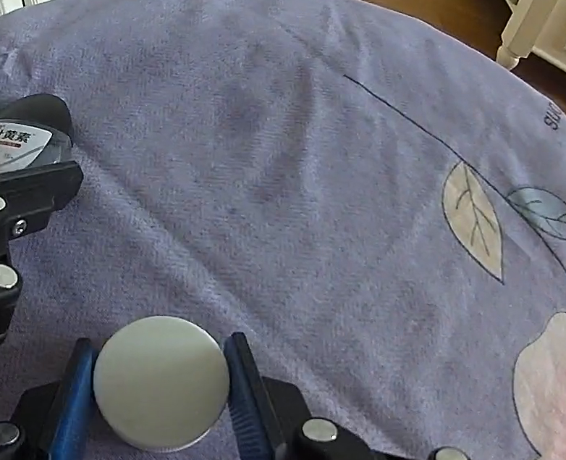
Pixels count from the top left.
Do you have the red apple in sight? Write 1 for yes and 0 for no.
0
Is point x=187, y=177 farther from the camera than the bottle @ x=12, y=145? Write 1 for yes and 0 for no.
1
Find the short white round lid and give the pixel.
x=161, y=385
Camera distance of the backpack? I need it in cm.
No backpack in view, so I can't say.
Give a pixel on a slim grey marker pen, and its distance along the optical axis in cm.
The camera can't see the slim grey marker pen from here.
